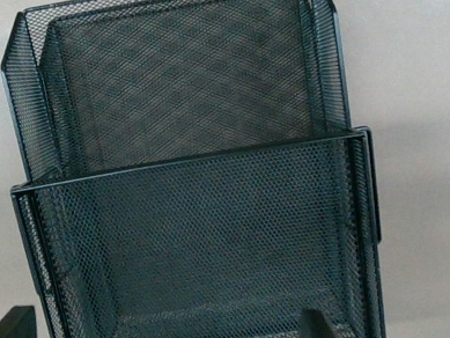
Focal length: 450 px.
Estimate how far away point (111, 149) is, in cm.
45.7
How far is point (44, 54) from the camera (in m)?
0.396
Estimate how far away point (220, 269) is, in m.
0.468
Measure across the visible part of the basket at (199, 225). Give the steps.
Physical size: about 25.5 cm
Edge pixels: (20, 229), (375, 170)
Size in the image = sqrt((375 - 20)^2 + (229 - 170)^2) = 360 px
